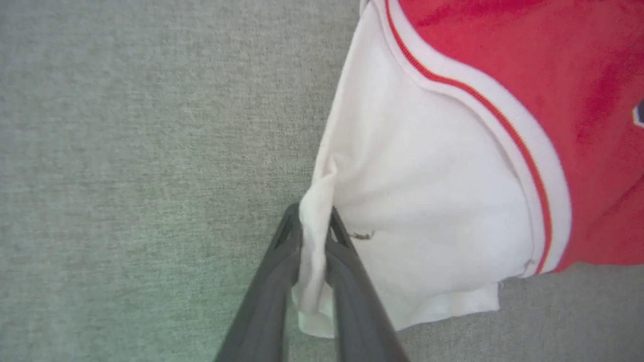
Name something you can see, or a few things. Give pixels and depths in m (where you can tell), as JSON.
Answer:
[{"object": "white sleeve", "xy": [312, 236]}, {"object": "garment", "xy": [427, 176], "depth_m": 0.107}]

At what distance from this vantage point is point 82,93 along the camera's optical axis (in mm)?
87

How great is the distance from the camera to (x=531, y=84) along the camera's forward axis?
0.118 m

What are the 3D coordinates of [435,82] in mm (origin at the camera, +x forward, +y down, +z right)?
(113, -43, 54)

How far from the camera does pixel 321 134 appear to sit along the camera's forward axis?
0.102m

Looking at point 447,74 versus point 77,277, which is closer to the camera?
point 77,277

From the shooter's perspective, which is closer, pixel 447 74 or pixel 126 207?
pixel 126 207

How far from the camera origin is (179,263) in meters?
0.090

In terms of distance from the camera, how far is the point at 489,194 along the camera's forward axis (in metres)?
0.111

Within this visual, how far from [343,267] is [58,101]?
0.114 metres

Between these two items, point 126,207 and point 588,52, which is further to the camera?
point 588,52

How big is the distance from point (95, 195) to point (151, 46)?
0.059 m

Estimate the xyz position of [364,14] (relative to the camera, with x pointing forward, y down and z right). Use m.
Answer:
(0.106, -0.070, 0.020)

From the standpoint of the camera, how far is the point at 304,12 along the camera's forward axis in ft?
0.348

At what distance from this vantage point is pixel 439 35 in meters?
0.115

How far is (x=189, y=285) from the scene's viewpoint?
91 millimetres

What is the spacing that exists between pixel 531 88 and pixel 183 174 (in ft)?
0.533

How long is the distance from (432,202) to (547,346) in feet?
0.385
